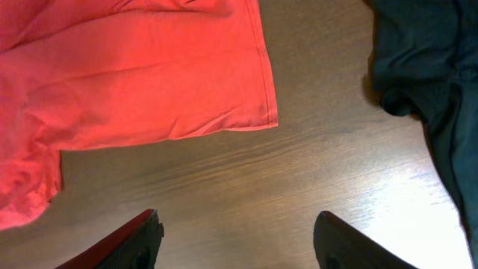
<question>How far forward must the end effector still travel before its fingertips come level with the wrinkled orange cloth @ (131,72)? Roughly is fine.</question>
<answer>Estimated 35 cm.</answer>
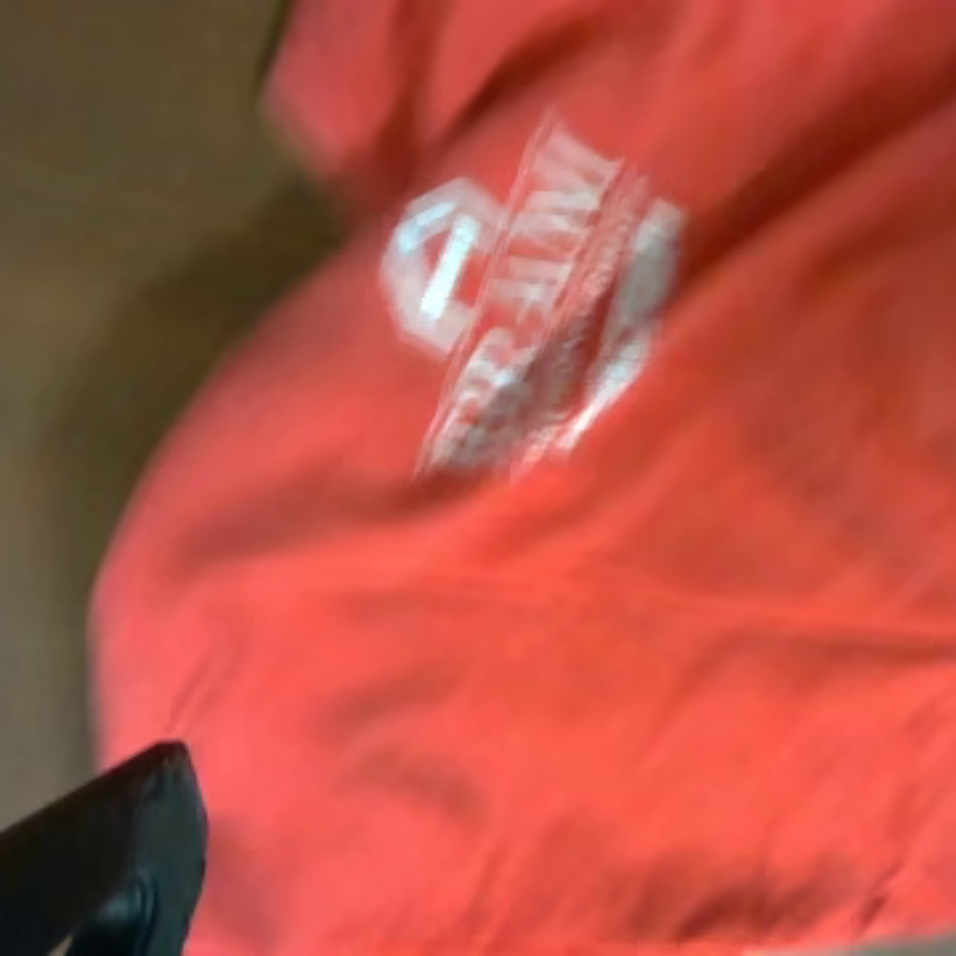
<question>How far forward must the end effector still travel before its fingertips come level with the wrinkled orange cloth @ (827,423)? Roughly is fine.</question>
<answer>Estimated 22 cm.</answer>
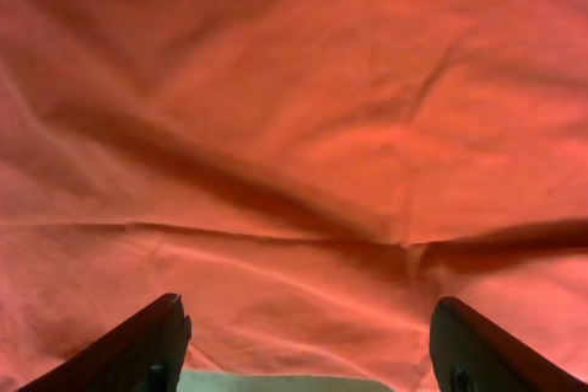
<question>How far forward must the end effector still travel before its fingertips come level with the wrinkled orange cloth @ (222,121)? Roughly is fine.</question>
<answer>Estimated 14 cm.</answer>
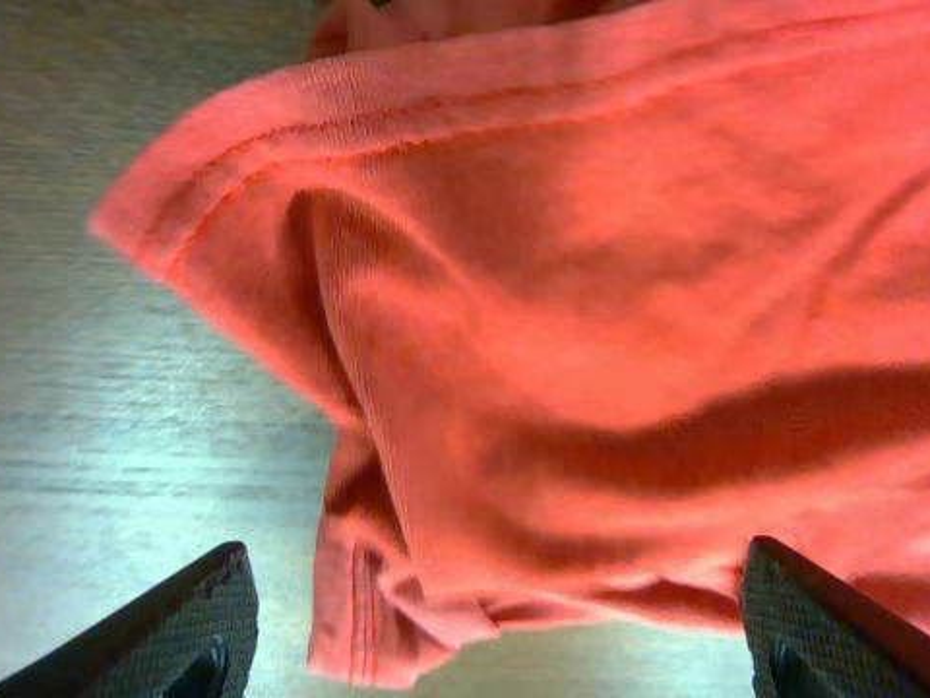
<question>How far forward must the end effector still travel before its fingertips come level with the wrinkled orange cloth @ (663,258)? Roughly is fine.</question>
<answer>Estimated 6 cm.</answer>
